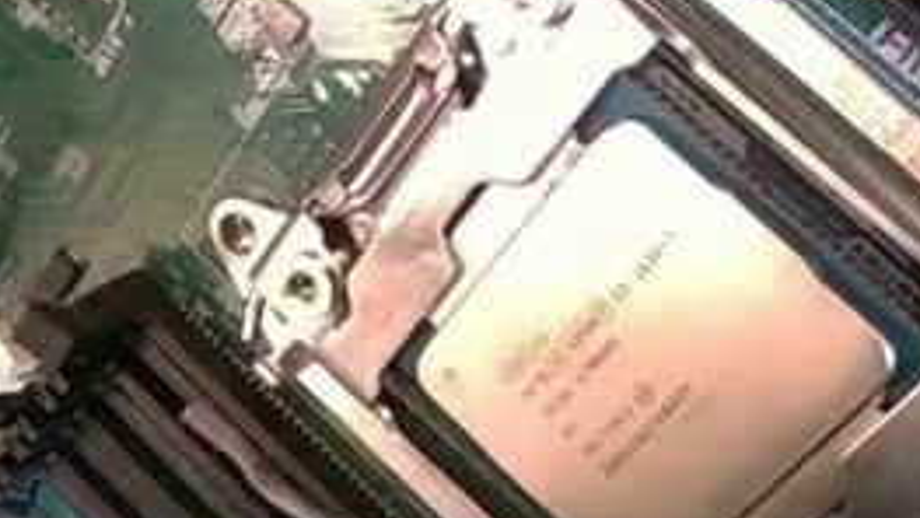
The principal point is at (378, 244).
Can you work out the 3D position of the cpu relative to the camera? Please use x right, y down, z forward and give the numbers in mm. (30, 14, 147)
